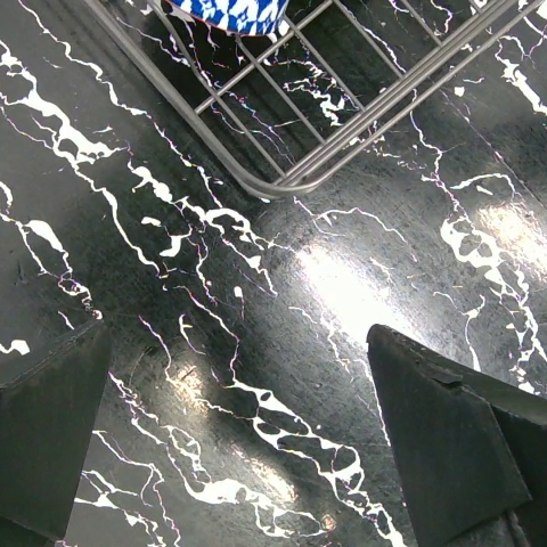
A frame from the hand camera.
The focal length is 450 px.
<question>Tell me whether the jaws would still fall short of the blue-patterned bowl near 251,17 once pushed 0.1 meters along their axis. Reply YES or NO.</question>
<answer>YES.</answer>
<question>Estimate the left/right move needed to align the gripper with the blue-patterned bowl near 251,17. Give it in m.</question>
<answer>0.003 meters right.</answer>
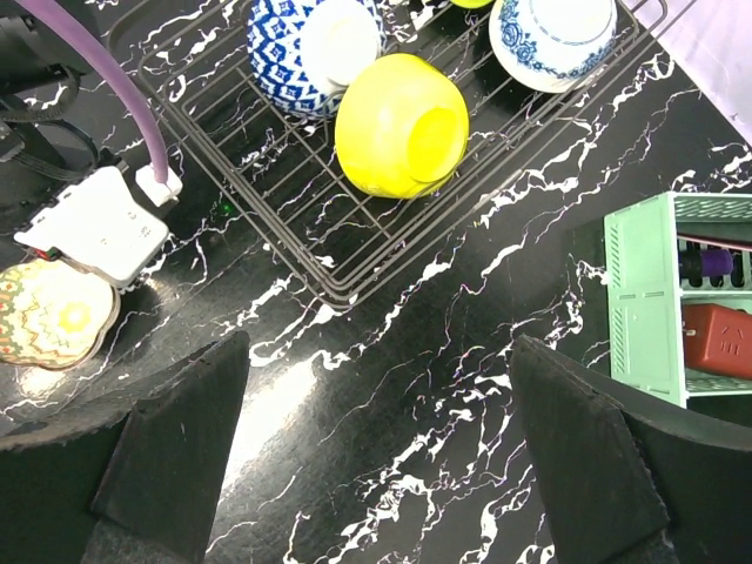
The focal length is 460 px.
<question>Tell me whether the jaws would still fall short of the yellow bowl near 403,122 once pushed 0.52 meters along their axis. Reply YES or NO.</question>
<answer>NO.</answer>
<question>Estimate the left/right move needed to align the gripper with the yellow bowl near 403,122. Give it in m.</question>
<answer>0.019 meters right.</answer>
